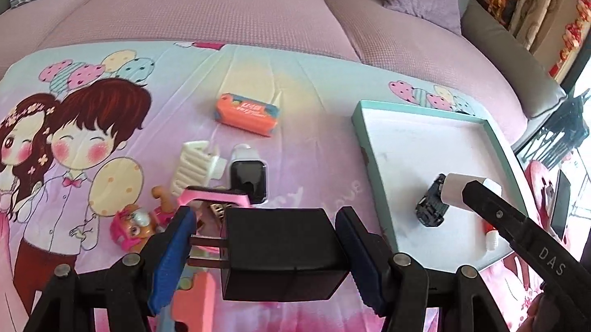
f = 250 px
Query: If the smartwatch tows the white charger near (461, 187) behind it, which way is the pair heading in the image, left or right?
Result: Left
Query: Sweeping your eyes across from the left edge, would the toy pup be seen before or after the midpoint?
Result: Before
Query: Which way, right or left in the camera's view, would the smartwatch move if kicked on the side turned toward the toy pup?
Result: Right
Query: Seen from the camera, is the motion right or left when the hand shifts sideways from where the pink eraser-like block near (188, 318) is to where the black charger near (281, 253) is?
Result: Right
Query: An arrow drawn on the photo from the white charger near (461, 187) to the pink eraser-like block near (188, 318) points which way horizontally, left or right?
Result: Left
Query: Does the white charger near (461, 187) fail to be farther from the camera than the black charger near (281, 253)?
Result: No
